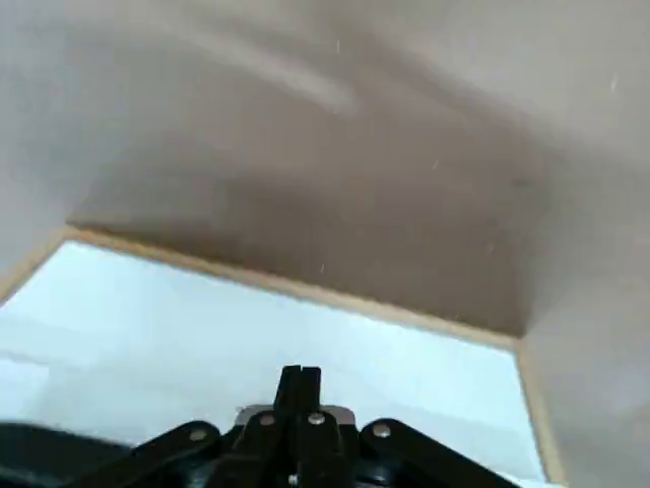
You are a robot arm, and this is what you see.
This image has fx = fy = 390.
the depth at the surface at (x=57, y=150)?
~23cm.

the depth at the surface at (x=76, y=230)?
~27cm.

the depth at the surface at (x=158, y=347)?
~22cm.

